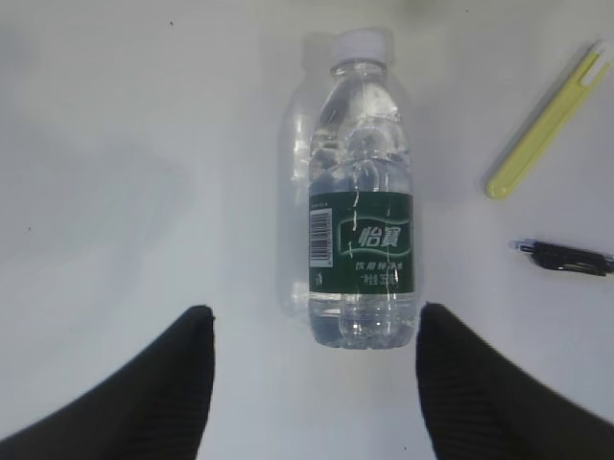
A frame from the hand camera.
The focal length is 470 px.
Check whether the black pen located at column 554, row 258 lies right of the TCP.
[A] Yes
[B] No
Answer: [A]
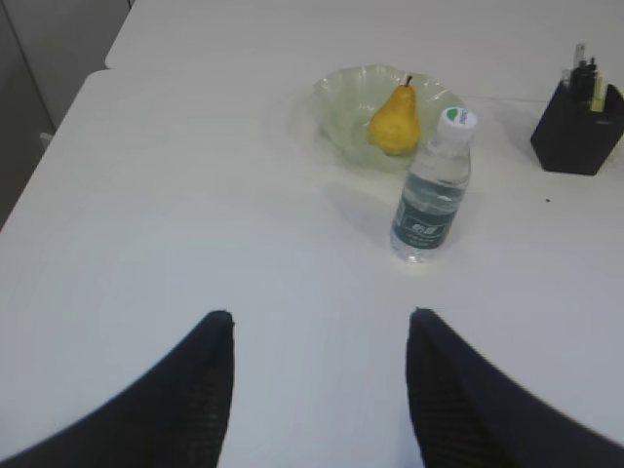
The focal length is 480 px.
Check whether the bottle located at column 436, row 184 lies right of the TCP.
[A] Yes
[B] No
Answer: [A]
